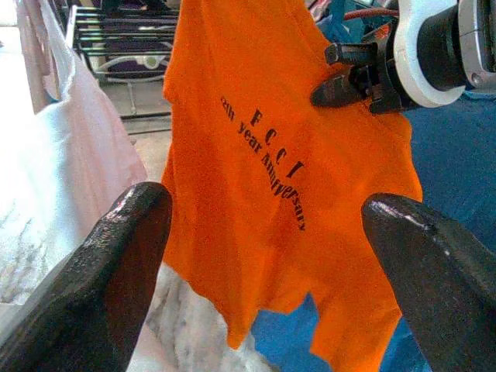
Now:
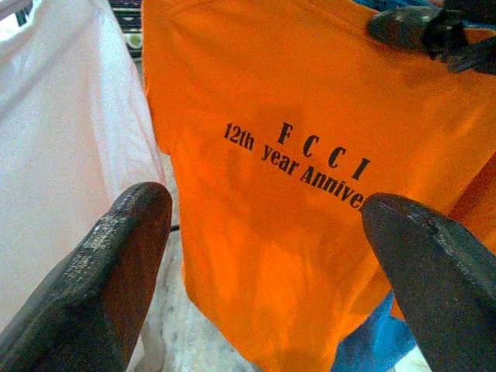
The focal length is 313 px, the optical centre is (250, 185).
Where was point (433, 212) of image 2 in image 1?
on the gripper
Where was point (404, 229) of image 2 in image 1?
on the gripper
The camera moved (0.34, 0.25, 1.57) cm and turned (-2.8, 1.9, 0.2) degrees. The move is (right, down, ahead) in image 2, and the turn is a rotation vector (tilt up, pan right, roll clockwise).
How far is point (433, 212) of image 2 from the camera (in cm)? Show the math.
In image 1: it moves with the camera, so can't triangulate
Estimated depth ≈ 8.2 cm
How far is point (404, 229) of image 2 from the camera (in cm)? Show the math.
In image 1: it moves with the camera, so can't triangulate
Estimated depth ≈ 8.3 cm
